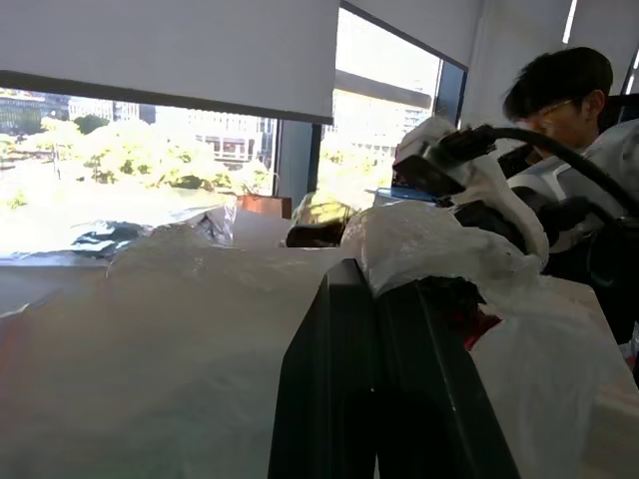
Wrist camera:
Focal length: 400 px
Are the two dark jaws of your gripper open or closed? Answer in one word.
Closed
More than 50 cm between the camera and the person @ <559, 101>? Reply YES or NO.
YES.
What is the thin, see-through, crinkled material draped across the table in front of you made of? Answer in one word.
Plastic
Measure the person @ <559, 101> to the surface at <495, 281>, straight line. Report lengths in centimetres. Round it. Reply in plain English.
Close to 95 cm.
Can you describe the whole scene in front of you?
My dark gripper jaws point over a table covered with crinkled, translucent plastic. To the right, a dark-haired person with glasses sits behind a white and black robot arm. Bright windows with partly lowered blinds look out on trees and buildings.
